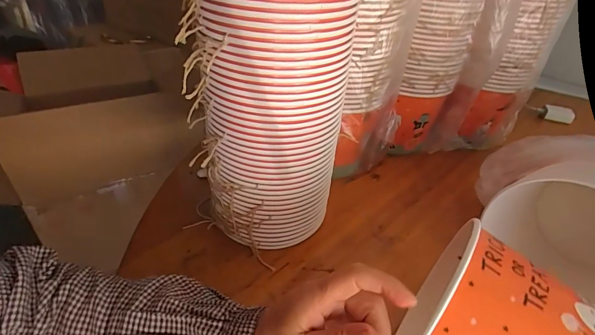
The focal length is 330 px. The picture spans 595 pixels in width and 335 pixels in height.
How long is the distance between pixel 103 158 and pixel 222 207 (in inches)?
16.98

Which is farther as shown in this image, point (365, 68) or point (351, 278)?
point (365, 68)

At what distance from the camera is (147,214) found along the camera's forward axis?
48.5cm

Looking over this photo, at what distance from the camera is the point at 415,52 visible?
1.687ft

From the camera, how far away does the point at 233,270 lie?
1.334 feet

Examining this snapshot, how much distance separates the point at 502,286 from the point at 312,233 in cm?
24.8

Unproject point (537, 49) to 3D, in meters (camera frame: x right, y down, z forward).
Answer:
(0.398, -0.195, 0.553)

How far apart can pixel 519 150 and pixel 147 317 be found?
53.4 centimetres

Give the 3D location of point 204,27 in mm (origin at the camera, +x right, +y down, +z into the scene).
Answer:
(-84, -126, 299)

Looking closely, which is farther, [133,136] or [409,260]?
[133,136]

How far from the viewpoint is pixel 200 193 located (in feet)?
1.68

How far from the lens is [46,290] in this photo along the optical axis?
0.29m

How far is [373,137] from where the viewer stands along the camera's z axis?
1.796 ft

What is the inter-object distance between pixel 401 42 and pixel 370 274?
33.5 cm

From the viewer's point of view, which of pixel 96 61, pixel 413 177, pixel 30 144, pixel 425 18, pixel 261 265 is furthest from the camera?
pixel 96 61

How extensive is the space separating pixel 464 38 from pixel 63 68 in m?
1.26

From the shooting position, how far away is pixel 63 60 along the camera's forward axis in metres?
1.15

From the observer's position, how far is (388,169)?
0.61 meters

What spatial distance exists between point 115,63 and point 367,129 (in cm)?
105.3

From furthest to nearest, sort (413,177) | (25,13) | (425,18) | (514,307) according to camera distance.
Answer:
(25,13) → (413,177) → (425,18) → (514,307)

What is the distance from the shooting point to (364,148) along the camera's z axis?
54.3cm

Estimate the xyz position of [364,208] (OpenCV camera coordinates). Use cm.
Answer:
(10.2, 6.2, 50.8)

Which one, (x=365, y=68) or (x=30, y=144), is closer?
(x=365, y=68)
